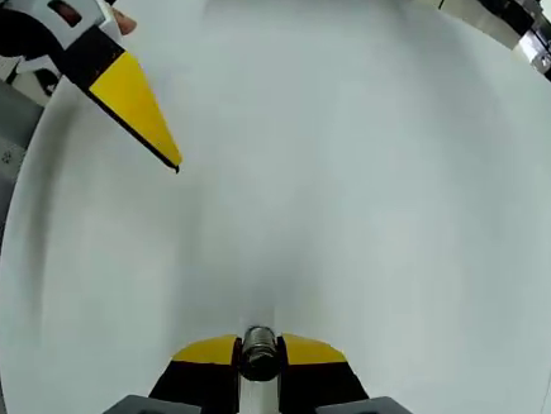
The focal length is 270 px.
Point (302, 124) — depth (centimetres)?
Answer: approx. 17.9 centimetres
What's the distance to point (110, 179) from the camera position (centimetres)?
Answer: approx. 15.5 centimetres
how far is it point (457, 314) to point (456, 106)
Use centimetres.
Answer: approx. 19.0 centimetres
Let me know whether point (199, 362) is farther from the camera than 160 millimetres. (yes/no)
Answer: no
